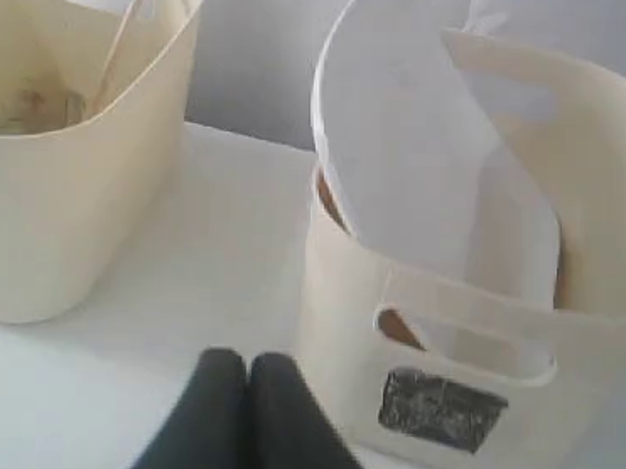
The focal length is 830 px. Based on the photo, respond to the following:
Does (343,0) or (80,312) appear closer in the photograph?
(80,312)

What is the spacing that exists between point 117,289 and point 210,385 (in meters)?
0.437

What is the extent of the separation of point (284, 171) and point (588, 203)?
22.5 cm

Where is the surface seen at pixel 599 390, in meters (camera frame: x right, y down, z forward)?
(0.125, 0.068, 0.383)

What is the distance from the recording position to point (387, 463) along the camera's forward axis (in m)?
0.456

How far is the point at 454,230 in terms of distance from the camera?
48.9 centimetres

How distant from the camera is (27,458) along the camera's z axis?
42.7cm

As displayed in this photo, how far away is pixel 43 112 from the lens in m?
0.636

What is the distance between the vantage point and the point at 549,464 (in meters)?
0.439

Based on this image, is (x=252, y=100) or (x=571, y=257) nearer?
(x=571, y=257)

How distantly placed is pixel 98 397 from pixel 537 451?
231 millimetres

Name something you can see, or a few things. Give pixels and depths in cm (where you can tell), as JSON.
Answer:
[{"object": "square bin", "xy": [623, 238], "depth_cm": 49.2}, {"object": "chopstick", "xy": [134, 2], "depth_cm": 57.0}, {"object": "triangle bin", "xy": [49, 189], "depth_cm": 40.0}, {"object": "white plate", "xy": [420, 154]}]

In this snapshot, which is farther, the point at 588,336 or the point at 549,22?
the point at 549,22

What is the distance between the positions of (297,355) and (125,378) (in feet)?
0.329

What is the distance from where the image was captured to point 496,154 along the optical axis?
0.553 metres

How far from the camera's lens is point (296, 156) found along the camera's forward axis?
0.671m

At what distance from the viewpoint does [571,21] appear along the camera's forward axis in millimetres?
642

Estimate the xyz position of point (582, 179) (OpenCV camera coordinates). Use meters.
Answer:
(0.173, -0.036, 0.551)
